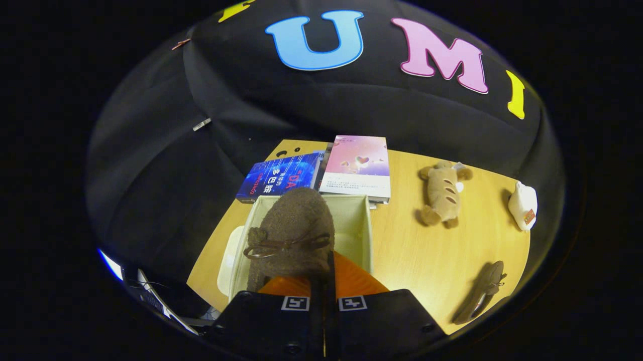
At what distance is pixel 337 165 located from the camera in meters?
0.42

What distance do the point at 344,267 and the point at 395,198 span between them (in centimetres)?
36.7

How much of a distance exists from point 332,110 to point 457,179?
0.52 meters

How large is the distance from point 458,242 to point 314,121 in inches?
28.10

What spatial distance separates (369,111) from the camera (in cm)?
53.2

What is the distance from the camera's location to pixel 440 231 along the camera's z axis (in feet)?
1.10

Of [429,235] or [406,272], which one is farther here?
[429,235]

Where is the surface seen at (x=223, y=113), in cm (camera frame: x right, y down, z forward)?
(-53.8, -44.6, 65.8)

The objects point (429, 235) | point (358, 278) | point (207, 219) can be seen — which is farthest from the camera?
point (207, 219)

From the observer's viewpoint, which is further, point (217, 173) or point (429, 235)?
point (217, 173)

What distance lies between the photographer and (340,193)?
1.181 ft

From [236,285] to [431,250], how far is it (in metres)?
0.42

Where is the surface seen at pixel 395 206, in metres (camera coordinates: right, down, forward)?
(0.188, 0.060, 0.414)

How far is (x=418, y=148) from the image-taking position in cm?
58.6

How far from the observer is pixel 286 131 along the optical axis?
0.73 meters

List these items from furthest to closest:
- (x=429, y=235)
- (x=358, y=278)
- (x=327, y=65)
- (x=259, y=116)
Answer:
(x=259, y=116) → (x=327, y=65) → (x=429, y=235) → (x=358, y=278)

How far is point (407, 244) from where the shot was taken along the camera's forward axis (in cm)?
33.9

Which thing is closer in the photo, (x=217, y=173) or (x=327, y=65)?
(x=327, y=65)

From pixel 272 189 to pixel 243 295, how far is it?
41.9cm

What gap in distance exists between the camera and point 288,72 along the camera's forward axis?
459 millimetres

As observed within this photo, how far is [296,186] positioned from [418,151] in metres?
0.52

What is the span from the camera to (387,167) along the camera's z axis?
14.93 inches

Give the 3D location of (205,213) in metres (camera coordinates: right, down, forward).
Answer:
(-0.694, 0.177, 0.753)
